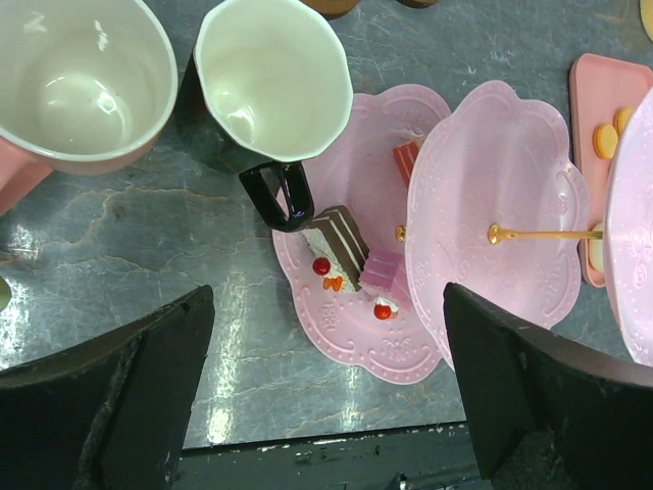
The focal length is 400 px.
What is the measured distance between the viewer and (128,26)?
0.603 feet

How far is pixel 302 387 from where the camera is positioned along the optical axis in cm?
32.9

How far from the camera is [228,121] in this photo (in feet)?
0.94

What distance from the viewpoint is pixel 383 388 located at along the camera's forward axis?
1.215 ft

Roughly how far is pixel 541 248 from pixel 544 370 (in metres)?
0.27

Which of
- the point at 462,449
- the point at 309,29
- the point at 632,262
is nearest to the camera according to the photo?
the point at 632,262

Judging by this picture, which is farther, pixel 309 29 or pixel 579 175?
pixel 579 175

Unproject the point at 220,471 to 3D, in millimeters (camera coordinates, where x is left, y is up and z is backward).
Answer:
(83, -167, -294)

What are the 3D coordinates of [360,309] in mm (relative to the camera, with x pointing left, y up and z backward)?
(-24, -55, -349)

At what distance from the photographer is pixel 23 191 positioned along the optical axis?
0.653ft

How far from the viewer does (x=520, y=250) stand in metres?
0.30

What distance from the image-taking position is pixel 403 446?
381 mm

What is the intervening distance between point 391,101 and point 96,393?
0.33 metres

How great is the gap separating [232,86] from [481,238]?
203 millimetres

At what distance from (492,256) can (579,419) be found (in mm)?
230

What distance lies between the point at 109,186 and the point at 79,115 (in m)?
0.04

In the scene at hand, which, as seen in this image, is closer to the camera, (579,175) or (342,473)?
(579,175)

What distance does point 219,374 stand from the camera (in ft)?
0.97

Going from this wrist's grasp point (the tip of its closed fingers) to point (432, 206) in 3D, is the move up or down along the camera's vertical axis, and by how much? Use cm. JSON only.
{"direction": "up", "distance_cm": 4.3}

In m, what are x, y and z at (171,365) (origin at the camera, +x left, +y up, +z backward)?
(0.045, -0.034, -0.112)

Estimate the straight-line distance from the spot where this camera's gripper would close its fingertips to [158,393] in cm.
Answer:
6.6

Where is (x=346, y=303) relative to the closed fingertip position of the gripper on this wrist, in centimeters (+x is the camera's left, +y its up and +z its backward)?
(-1.4, -2.9, -19.2)

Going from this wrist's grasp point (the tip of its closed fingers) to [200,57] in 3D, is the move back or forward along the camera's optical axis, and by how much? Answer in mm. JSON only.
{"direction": "forward", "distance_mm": 30}

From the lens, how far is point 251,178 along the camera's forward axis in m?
0.27

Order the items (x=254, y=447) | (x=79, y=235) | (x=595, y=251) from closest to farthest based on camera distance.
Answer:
(x=79, y=235)
(x=254, y=447)
(x=595, y=251)

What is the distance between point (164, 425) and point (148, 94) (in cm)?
17.8

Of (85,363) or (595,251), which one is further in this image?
(595,251)
